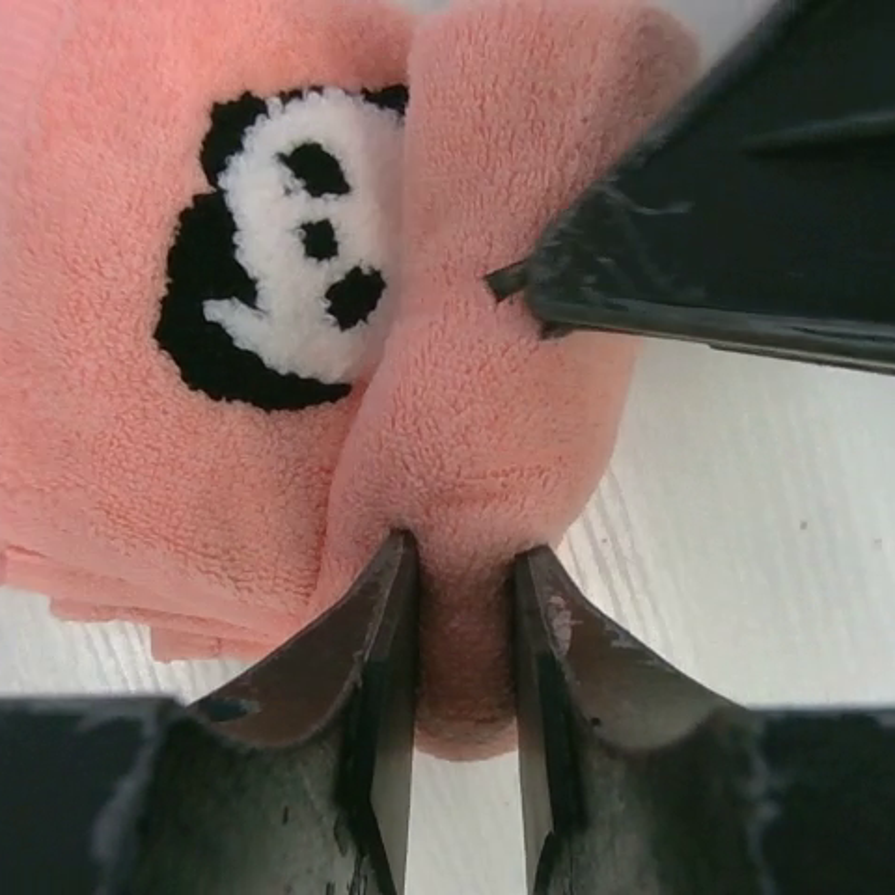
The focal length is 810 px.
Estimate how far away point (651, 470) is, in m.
0.18
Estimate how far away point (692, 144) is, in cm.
10.0
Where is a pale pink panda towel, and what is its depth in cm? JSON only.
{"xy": [543, 75], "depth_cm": 12.6}
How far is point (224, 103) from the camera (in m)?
0.15
